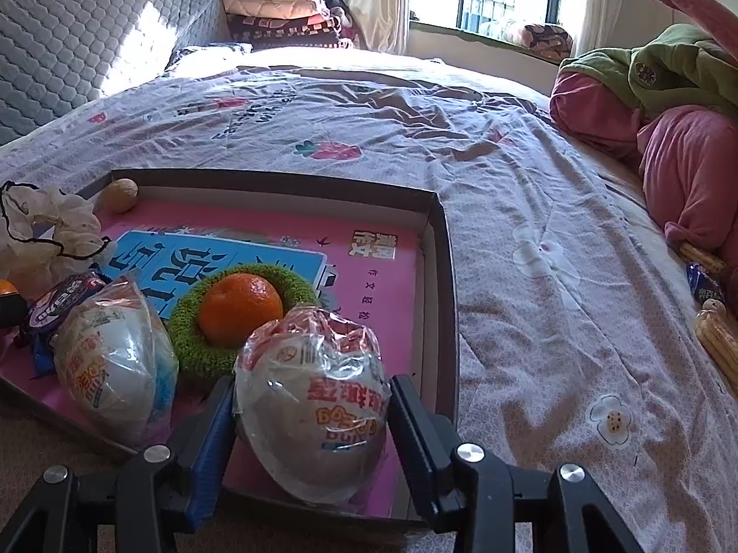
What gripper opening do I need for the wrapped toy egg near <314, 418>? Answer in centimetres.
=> Approximately 4.3 cm
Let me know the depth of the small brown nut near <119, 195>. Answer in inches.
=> Approximately 10.8 in
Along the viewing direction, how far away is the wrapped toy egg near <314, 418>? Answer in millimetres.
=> Approximately 88 mm
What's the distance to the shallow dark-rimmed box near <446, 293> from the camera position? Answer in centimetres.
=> Approximately 17.0 cm
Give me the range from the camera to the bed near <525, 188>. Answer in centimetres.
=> Approximately 33.5 cm
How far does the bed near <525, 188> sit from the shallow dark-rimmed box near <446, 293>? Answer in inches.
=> Approximately 10.3 in
